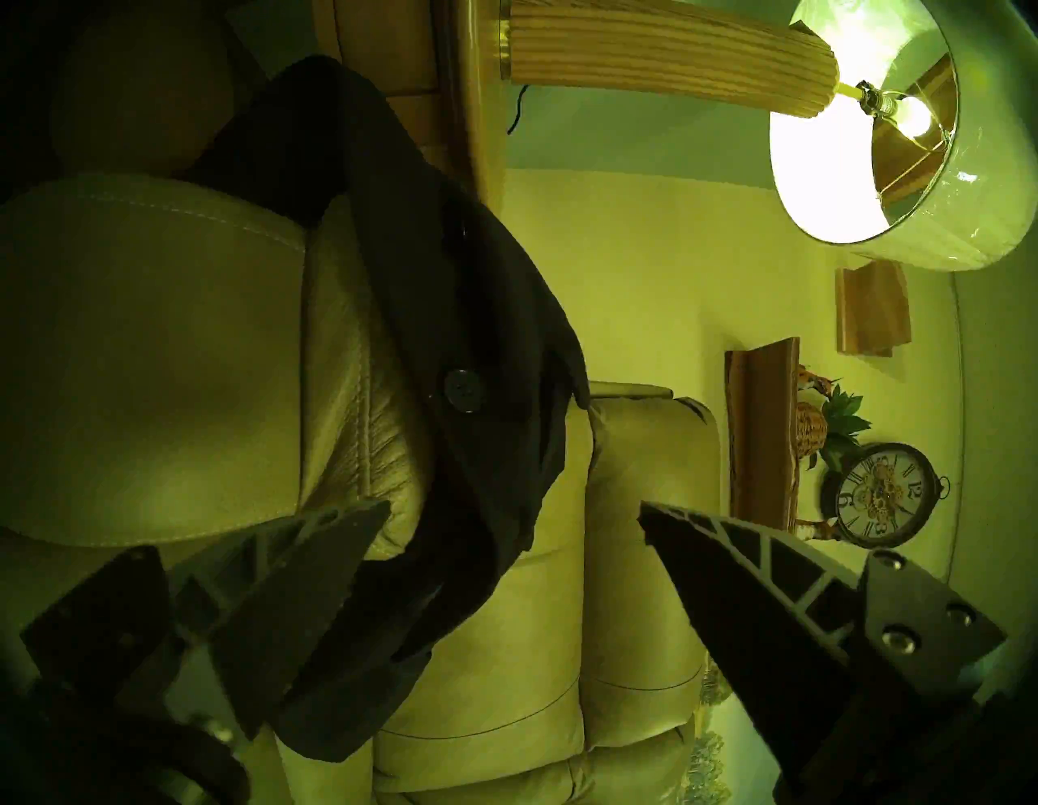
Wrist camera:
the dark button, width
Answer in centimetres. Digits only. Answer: 2.0
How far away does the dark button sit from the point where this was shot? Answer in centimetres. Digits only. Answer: 17.6
